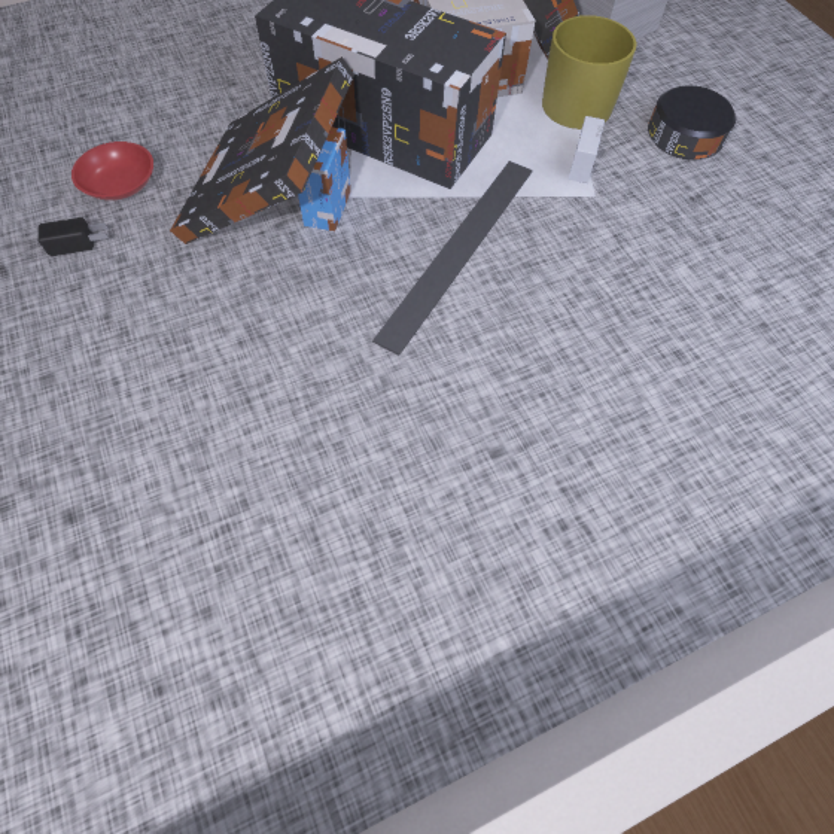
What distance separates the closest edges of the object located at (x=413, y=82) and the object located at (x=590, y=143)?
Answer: 9.4cm
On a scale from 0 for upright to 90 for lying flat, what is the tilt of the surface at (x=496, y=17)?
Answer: 90°
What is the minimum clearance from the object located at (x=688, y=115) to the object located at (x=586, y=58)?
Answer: 4.1cm
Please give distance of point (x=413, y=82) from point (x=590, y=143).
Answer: 19.3cm
